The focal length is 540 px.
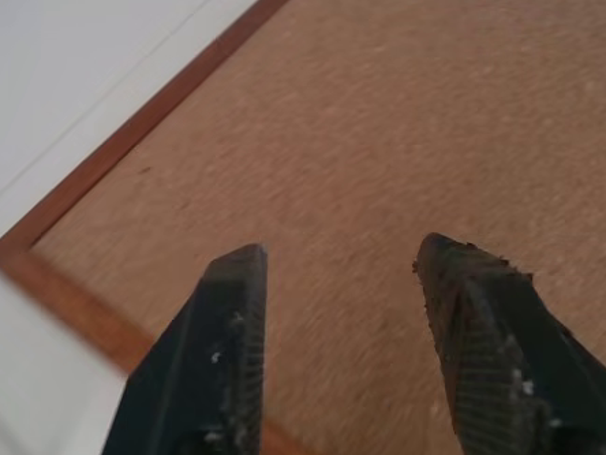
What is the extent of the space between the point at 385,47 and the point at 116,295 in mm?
195

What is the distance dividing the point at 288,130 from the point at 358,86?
46 mm

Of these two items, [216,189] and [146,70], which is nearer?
[216,189]

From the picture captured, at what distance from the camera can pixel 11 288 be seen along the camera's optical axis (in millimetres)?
257

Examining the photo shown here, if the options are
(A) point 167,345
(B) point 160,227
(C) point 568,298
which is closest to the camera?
(A) point 167,345

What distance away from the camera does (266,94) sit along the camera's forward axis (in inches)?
11.61

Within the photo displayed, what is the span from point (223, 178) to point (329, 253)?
0.233ft

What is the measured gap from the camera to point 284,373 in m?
0.204

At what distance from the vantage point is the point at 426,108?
0.880ft

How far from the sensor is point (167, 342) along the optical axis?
0.236 ft

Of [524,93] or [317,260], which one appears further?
[524,93]

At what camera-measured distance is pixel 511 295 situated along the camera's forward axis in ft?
0.242

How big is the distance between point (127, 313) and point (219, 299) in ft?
0.561

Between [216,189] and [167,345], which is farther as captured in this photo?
[216,189]

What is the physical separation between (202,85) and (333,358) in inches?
7.18

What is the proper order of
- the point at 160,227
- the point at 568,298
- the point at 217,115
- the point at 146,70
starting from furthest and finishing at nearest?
the point at 146,70, the point at 217,115, the point at 160,227, the point at 568,298

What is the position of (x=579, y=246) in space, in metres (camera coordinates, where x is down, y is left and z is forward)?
(0.008, -0.111, 0.213)

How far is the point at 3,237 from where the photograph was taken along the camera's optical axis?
0.887ft

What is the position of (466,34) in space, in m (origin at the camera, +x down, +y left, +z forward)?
(-0.108, -0.091, 0.295)

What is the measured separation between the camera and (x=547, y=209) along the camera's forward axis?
225 mm

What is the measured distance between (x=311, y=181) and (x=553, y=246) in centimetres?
10.9

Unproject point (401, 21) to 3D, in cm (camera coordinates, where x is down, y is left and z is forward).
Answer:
(-12.1, -5.8, 31.1)

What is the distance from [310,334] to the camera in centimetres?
21.1
